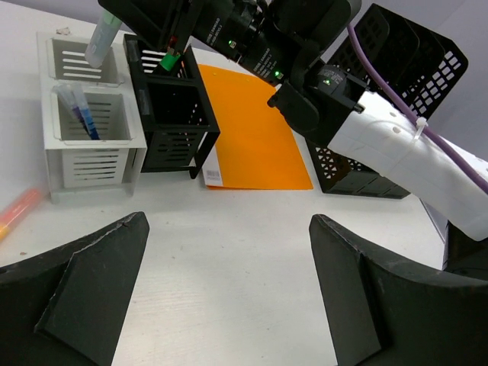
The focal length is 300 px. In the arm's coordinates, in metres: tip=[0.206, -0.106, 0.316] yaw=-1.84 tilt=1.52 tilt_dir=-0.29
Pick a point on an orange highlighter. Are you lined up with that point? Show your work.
Orange highlighter: at (16, 213)
Where the gripper would land if it went straight down: (132, 327)
Offset right in the picture ≈ -0.172 m
Offset up in the picture ≈ 0.119 m
Picture right, in the arm's axes = (cos(yaw), sin(yaw)) = (cos(-1.84), sin(-1.84)) = (-0.266, -0.964)
Picture up, in the arm's axes = (-sin(yaw), cos(yaw)) = (0.964, -0.266)
Move = offset right × picture right + offset up × picture up = -0.172 × (-0.266, -0.964) + 0.119 × (0.964, -0.266) = (0.160, 0.134) m
New position = tip + move = (0.206, -0.106) + (0.160, 0.134) = (0.366, 0.028) m
Distance to move = √(0.160² + 0.134²) = 0.209 m
Lined up (within 0.02 m)? 0.209 ≥ 0.02, so no
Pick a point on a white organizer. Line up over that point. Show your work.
White organizer: at (81, 164)
Where the gripper would land if it went straight down: (132, 327)
Offset right in the picture ≈ -0.107 m
Offset up in the picture ≈ 0.160 m
Picture right, in the arm's axes = (cos(yaw), sin(yaw)) = (cos(-1.84), sin(-1.84)) = (-0.266, -0.964)
Picture up, in the arm's axes = (-sin(yaw), cos(yaw)) = (0.964, -0.266)
Move = offset right × picture right + offset up × picture up = -0.107 × (-0.266, -0.964) + 0.160 × (0.964, -0.266) = (0.183, 0.061) m
New position = tip + move = (0.206, -0.106) + (0.183, 0.061) = (0.389, -0.045) m
Distance to move = √(0.183² + 0.061²) = 0.193 m
Already lined up (within 0.02 m)? 0.193 ≥ 0.02, so no
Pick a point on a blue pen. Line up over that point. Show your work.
Blue pen: at (81, 102)
Where the gripper would land if it went straight down: (132, 327)
Offset right in the picture ≈ -0.126 m
Offset up in the picture ≈ 0.214 m
Picture right, in the arm's axes = (cos(yaw), sin(yaw)) = (cos(-1.84), sin(-1.84)) = (-0.266, -0.964)
Picture up, in the arm's axes = (-sin(yaw), cos(yaw)) = (0.964, -0.266)
Move = offset right × picture right + offset up × picture up = -0.126 × (-0.266, -0.964) + 0.214 × (0.964, -0.266) = (0.240, 0.065) m
New position = tip + move = (0.206, -0.106) + (0.240, 0.065) = (0.446, -0.041) m
Distance to move = √(0.240² + 0.065²) = 0.249 m
Already lined up (within 0.02 m)? 0.249 ≥ 0.02, so no
